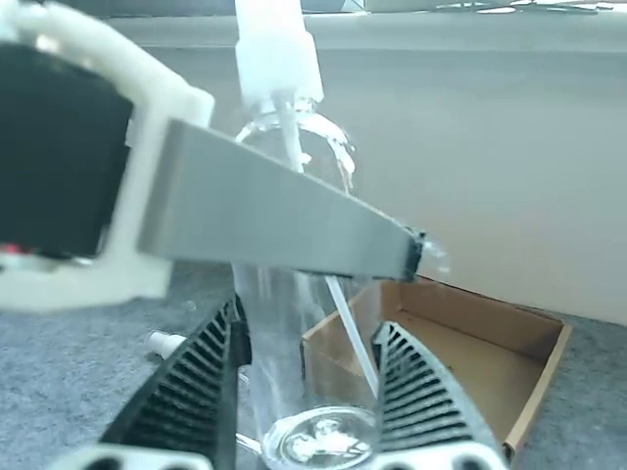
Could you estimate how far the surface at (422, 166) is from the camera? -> 45.2 cm
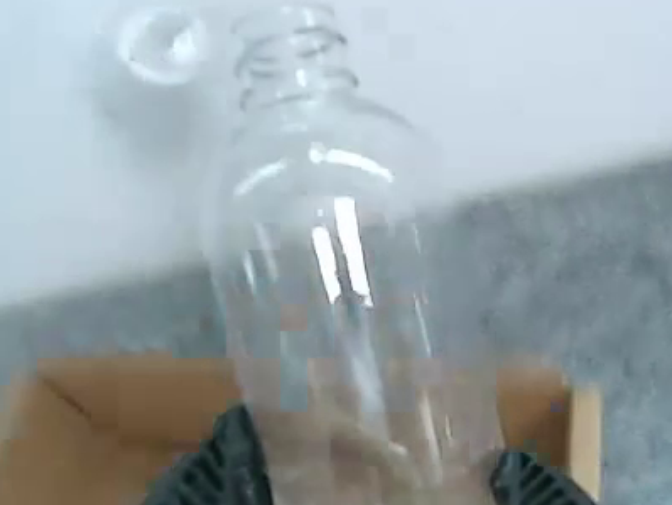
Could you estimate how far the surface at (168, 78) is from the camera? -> 23.0 cm
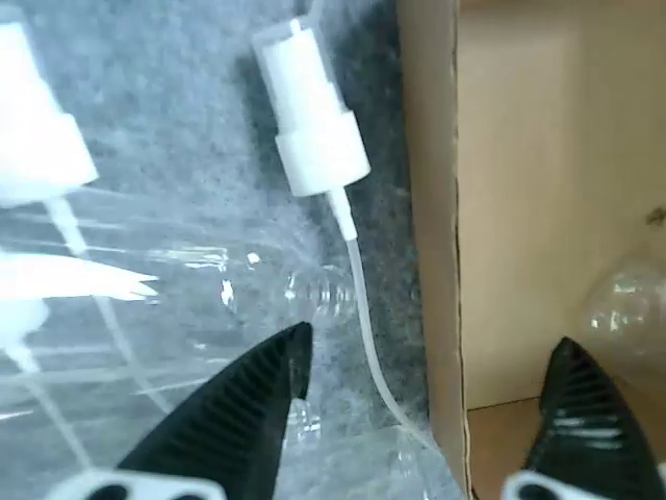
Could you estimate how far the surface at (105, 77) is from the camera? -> 12.1 cm
